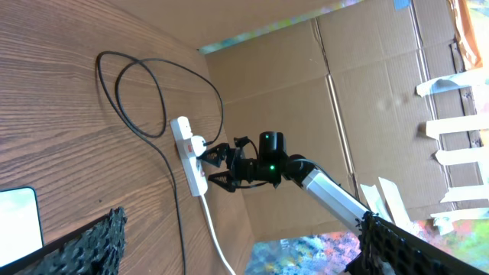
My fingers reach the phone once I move 24 centimeters to the left, 13 centimeters down and 12 centimeters forward.
